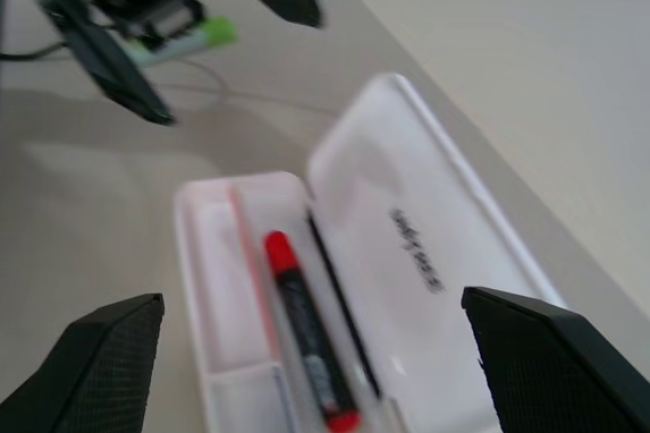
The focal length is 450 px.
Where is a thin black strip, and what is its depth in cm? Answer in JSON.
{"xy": [311, 221], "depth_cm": 28.9}
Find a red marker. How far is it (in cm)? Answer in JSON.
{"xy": [340, 414], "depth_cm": 21.0}
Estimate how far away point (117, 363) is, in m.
0.075
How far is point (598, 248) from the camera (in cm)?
31.5
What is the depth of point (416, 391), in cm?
21.2
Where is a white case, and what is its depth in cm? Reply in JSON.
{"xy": [414, 230], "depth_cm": 22.8}
